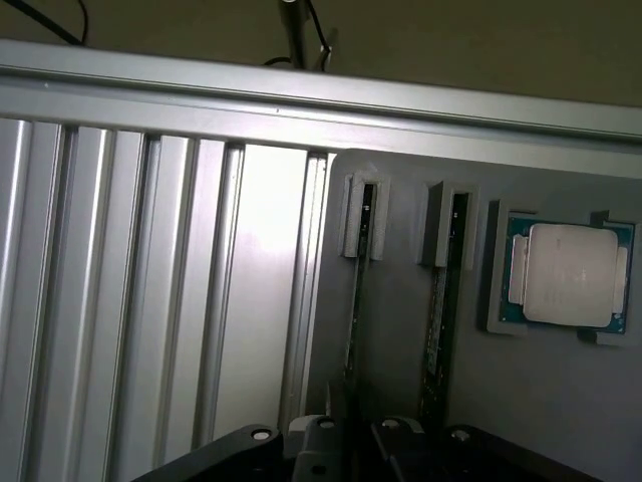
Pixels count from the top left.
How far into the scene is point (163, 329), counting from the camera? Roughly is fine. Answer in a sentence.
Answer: The camera is 19 centimeters from point (163, 329).
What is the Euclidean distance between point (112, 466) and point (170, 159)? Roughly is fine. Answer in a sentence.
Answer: They're about 15 centimeters apart.
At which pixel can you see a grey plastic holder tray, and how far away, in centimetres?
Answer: (396, 332), 18 centimeters
